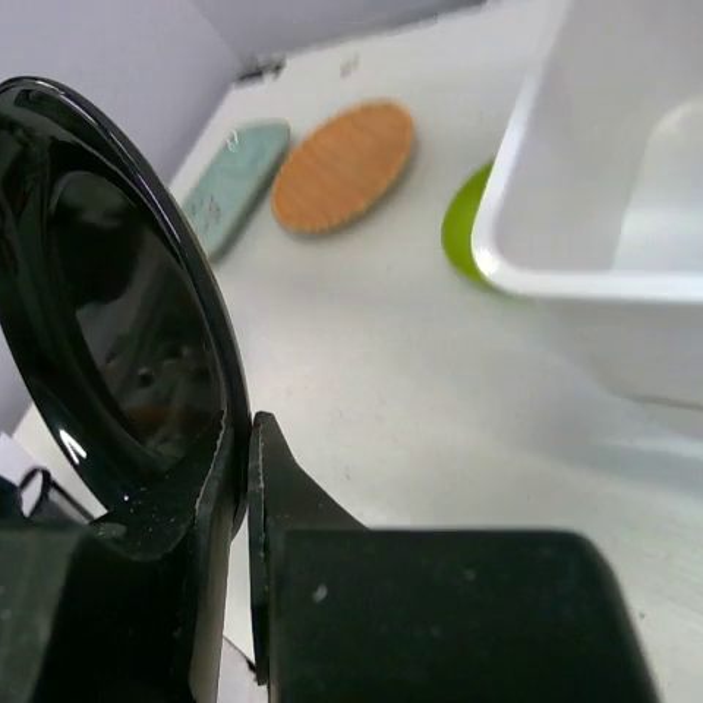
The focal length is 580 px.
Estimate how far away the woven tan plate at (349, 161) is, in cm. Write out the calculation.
Real span ≈ 17.8 cm
Opposite edges: (284, 227), (402, 108)
Span in the image = sqrt((402 - 284)^2 + (227 - 108)^2) = 168 px
Depth = focal length * real span / span in the image = 580 * 17.8 / 168 = 61.5 cm
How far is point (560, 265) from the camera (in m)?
0.343
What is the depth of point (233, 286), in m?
0.680
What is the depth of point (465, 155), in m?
0.550
